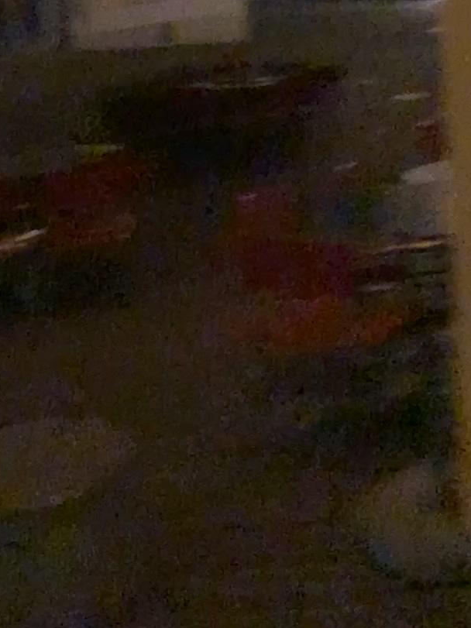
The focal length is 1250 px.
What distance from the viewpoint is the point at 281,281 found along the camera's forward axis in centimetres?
405

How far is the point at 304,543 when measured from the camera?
3489 mm

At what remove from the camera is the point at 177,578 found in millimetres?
3387

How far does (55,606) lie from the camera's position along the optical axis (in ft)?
10.2

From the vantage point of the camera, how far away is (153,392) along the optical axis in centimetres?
482

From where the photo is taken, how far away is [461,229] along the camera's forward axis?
99.3 inches

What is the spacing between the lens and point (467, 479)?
2.78 m

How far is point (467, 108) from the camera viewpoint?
2.38 metres

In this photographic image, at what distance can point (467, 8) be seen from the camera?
232 cm
